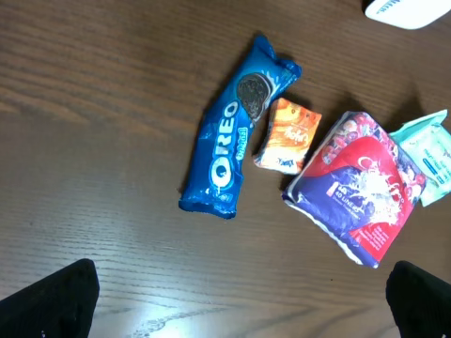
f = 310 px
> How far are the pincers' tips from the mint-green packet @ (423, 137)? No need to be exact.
0.34 m.
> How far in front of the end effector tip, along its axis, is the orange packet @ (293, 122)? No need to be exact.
0.23 m.
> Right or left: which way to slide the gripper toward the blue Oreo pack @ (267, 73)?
Right.
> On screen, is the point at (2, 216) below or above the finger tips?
Above.
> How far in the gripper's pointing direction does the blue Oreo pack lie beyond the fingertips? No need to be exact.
0.25 m.
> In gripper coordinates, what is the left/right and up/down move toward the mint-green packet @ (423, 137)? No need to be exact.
0.21 m to the right, 0.05 m down.
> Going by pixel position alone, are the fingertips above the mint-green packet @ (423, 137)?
No.
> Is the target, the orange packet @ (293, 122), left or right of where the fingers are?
Right.
